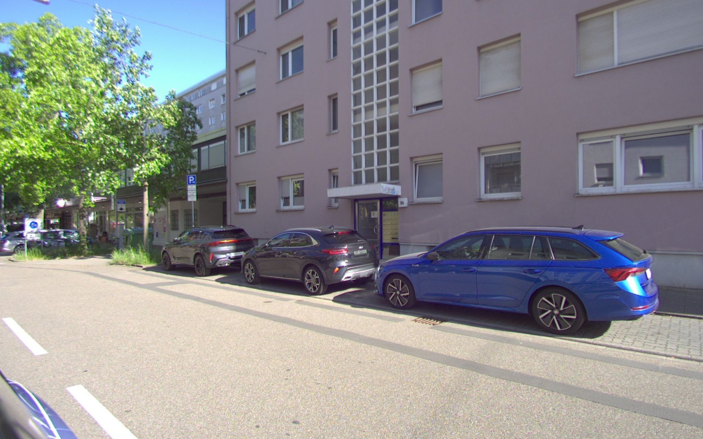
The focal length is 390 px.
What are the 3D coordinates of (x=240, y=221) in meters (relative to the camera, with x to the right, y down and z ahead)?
(-5.38, 0.10, 18.66)

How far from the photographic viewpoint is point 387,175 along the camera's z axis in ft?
51.1

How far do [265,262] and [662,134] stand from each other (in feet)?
31.6

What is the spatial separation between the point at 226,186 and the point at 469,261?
1625cm

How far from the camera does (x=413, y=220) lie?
1210 centimetres

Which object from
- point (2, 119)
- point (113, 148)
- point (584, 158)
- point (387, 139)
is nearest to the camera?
point (584, 158)

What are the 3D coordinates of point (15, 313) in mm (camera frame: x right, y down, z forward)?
(-6140, 1669, 7003)

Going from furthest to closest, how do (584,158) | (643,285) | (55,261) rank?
(55,261) > (584,158) > (643,285)

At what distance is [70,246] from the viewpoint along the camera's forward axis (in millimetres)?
21138

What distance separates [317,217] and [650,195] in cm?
1028

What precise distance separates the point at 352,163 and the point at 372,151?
103cm

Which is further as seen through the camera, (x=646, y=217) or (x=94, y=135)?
(x=94, y=135)

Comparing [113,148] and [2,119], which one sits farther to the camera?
[2,119]

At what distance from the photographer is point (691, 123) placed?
7.94 metres

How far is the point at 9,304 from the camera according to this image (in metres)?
7.91

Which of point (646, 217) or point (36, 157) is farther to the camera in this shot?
point (36, 157)

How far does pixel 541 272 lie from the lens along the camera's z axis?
217 inches

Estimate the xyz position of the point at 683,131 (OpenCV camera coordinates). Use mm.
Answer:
(6969, -1798, 8142)

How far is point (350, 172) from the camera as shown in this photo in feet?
45.7

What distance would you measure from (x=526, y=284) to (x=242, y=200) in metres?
15.6

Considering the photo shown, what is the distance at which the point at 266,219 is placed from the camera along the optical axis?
1727cm

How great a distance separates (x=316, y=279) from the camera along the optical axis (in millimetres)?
8730

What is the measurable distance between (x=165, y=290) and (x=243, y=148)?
1101cm
